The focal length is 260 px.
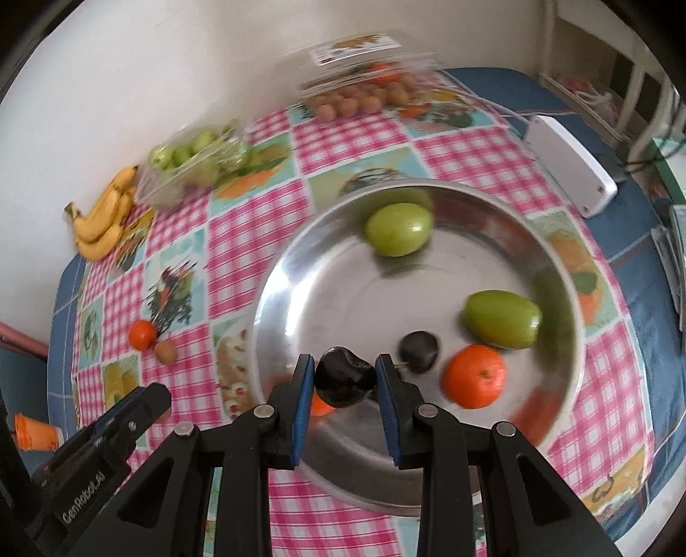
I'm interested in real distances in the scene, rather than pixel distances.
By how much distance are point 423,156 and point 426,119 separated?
0.231ft

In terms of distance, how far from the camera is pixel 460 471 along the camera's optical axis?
5.0 centimetres

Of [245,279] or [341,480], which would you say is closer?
[341,480]

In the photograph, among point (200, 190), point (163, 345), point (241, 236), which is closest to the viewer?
point (163, 345)

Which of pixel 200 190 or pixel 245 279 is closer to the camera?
pixel 245 279

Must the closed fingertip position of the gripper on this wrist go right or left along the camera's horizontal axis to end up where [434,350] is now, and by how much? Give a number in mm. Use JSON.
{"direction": "right", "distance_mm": 57}

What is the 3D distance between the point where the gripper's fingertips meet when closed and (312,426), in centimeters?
7.1

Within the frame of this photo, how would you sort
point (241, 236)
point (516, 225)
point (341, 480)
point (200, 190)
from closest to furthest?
point (341, 480) → point (516, 225) → point (241, 236) → point (200, 190)

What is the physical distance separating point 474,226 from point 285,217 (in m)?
0.17

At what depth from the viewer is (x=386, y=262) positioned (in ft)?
0.67

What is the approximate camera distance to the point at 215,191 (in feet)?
0.95

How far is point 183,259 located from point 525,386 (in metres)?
0.35

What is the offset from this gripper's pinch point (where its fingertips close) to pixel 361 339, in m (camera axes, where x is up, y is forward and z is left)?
(0.004, 0.060, -0.013)

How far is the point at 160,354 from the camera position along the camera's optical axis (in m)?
0.20

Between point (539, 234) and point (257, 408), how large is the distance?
0.20m

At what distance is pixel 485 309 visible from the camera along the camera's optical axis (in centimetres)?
14.7

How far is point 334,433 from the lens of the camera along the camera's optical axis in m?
0.17

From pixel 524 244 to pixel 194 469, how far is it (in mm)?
221

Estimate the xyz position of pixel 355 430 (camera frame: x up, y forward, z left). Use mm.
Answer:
(-95, 166, -10)

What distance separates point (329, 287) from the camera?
0.21m

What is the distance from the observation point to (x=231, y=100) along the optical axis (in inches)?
11.95

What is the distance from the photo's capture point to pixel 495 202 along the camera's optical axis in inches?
6.43

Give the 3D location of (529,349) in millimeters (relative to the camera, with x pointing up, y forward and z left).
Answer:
(-39, 150, -134)

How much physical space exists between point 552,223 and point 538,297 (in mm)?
86

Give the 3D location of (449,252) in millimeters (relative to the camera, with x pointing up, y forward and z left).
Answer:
(33, 193, -85)

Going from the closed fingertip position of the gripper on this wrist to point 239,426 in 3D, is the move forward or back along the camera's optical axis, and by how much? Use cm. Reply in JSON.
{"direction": "back", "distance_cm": 6.1}

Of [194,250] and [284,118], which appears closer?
[194,250]
